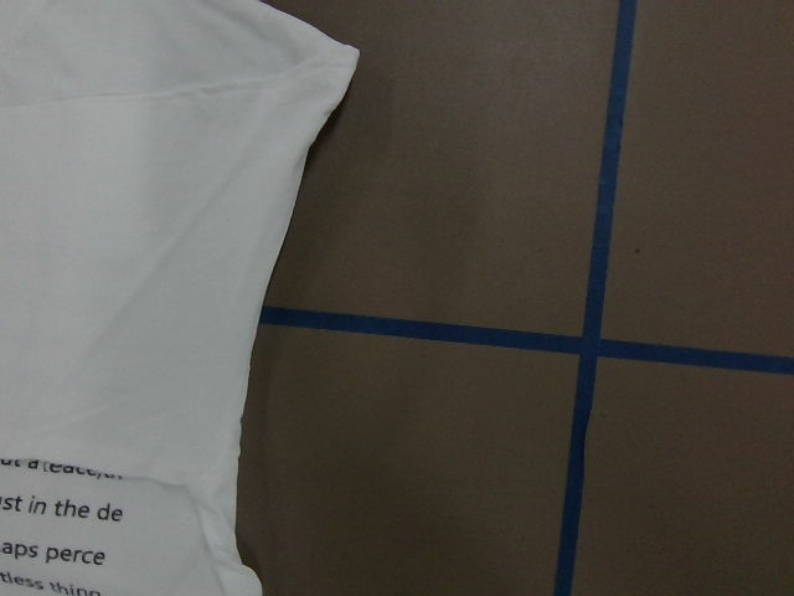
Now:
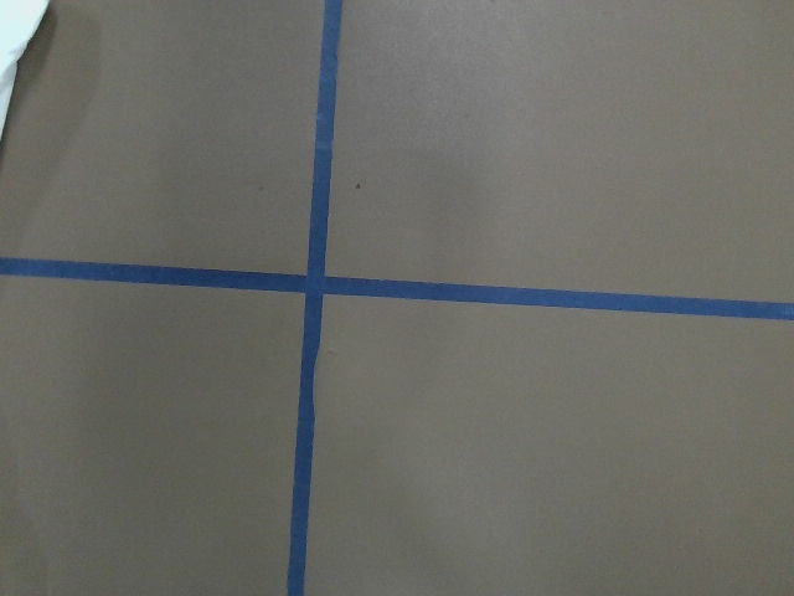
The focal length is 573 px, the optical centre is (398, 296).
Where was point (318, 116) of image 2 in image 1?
[600, 180]
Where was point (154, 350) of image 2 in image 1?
[430, 406]
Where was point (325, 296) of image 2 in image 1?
[599, 358]
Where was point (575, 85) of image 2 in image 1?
out of view
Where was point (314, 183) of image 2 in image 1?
[594, 246]
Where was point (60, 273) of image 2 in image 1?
[343, 326]
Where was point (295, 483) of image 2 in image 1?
[562, 545]
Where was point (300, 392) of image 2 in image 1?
[571, 454]
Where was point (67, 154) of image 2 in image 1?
[356, 210]
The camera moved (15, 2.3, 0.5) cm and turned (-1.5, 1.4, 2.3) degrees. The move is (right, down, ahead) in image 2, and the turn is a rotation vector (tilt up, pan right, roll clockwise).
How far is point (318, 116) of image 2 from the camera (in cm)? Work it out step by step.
In image 1: (600, 180)
Lens distortion: small
With the camera's turn undone = (600, 180) rotated by (1.5, -1.4, -2.3) degrees = (580, 158)
Shift in x = 580 - 318 = 262 px
Pixels from centre = 580 - 398 = 182 px
Depth = (focal length · move right - pixels from centre · move ahead) / shift = (573 · 15 - 182 · 0.5) / 262 = (8595 - 91) / 262 = 8504 / 262 = 32.5 cm
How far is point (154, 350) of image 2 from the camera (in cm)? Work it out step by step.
In image 1: (430, 406)
Lens distortion: small
With the camera's turn undone = (430, 406) rotated by (1.5, -1.4, -2.3) degrees = (420, 389)
Shift in x = 420 - 154 = 266 px
Pixels from centre = 420 - 398 = 22 px
Depth = (focal length · move right - pixels from centre · move ahead) / shift = (573 · 15 - 22 · 0.5) / 266 = (8595 - 11) / 266 = 8584 / 266 = 32.3 cm
